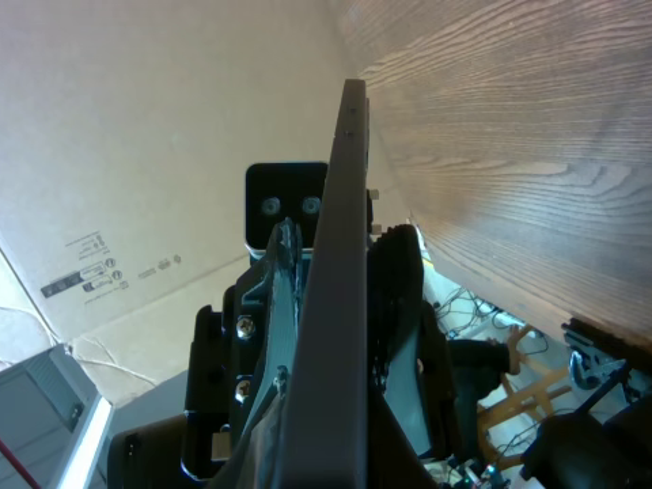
Input: How far off is the surface at column 641, row 352 from whoever took this picture? A rough figure will do.
Output: About 44 cm
Input: Let me know the depth of the surface at column 480, row 110. A rough figure will do.
Output: About 50 cm
Input: How far does the surface at column 224, row 361 sit from the surface at column 102, row 102? A rough figure will do.
Output: About 68 cm
Input: What depth would a depth sensor at the camera report for the surface at column 102, row 102? A rough figure will do.
Output: About 71 cm
Input: Depth estimate for the surface at column 224, row 361, please. A rough figure will do.
Output: About 18 cm
Input: closer one? the surface at column 596, row 268 / the surface at column 165, row 26
Output: The surface at column 596, row 268
